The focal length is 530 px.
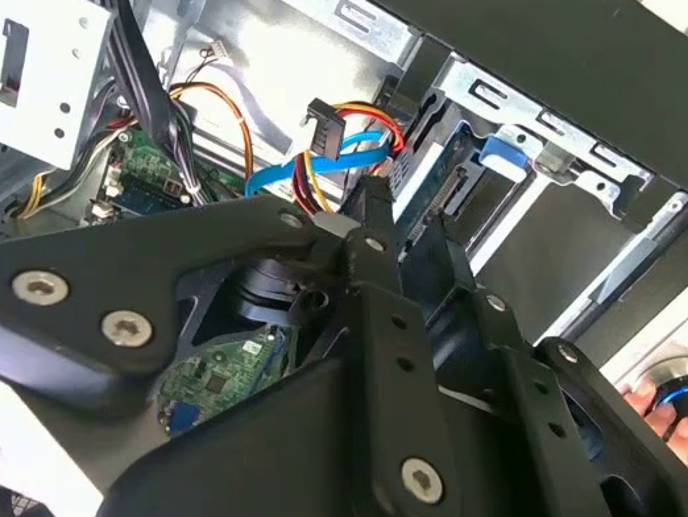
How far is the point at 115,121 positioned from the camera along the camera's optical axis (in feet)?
1.019

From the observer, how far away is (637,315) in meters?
0.194

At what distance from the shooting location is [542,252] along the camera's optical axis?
0.279 metres

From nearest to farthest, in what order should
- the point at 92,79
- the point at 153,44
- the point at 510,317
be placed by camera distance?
1. the point at 510,317
2. the point at 92,79
3. the point at 153,44

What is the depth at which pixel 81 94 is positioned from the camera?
0.584ft

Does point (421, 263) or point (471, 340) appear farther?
point (421, 263)

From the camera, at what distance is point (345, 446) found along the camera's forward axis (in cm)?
7.1

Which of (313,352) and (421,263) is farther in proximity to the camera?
(421,263)

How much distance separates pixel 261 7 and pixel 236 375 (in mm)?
285

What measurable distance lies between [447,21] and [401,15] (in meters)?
0.013

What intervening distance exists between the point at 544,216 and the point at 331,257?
0.217 metres

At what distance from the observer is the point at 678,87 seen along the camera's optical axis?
0.494 ft

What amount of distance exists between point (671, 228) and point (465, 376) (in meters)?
0.121

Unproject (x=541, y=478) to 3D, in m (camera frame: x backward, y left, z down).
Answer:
(-0.072, -0.028, 0.031)

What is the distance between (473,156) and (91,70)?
0.133 metres

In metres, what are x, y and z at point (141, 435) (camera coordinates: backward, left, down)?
(-0.067, 0.026, 0.023)

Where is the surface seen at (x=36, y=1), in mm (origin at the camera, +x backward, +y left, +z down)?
(-163, 94, -79)

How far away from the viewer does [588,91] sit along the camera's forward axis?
153mm

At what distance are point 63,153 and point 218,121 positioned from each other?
16.1 cm

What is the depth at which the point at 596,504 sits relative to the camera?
71mm

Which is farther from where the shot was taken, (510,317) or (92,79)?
(92,79)

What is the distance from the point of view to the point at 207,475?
0.060 m

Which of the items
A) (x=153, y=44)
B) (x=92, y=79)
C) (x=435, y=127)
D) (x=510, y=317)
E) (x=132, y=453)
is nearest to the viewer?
(x=132, y=453)
